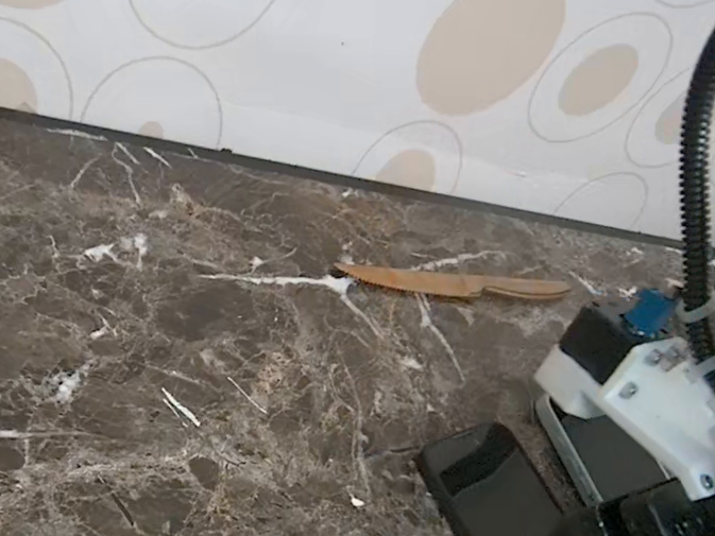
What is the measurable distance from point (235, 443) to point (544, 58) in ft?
1.27

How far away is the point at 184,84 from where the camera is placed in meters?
0.50

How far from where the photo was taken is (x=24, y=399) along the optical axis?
301 millimetres

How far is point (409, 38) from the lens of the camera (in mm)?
553

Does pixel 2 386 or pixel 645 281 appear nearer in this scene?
pixel 2 386

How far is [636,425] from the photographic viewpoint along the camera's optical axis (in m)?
0.35

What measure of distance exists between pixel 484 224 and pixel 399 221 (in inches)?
3.59

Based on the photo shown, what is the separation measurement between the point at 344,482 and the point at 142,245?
0.555ft

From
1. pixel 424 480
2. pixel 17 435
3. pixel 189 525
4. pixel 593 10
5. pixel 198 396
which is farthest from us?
pixel 593 10

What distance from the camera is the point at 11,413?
293 mm

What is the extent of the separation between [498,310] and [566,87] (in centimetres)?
18.6

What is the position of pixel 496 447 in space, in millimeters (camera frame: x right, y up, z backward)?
(79, -102, -452)

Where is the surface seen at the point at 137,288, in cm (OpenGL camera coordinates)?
(-12.1, -0.9, -38.3)

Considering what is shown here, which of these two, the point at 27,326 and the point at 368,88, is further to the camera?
the point at 368,88

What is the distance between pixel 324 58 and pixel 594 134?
10.52 inches

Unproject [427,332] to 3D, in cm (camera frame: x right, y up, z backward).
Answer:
(4.2, -4.2, -49.9)

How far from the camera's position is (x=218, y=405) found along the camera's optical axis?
0.36 meters

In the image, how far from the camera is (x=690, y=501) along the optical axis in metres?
0.33

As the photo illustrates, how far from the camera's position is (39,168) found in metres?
0.40

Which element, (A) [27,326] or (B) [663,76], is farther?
(B) [663,76]

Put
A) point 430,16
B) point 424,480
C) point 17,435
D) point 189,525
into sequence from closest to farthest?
point 17,435 < point 189,525 < point 424,480 < point 430,16

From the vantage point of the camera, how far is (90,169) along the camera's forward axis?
1.390ft

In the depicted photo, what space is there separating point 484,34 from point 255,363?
0.987 ft
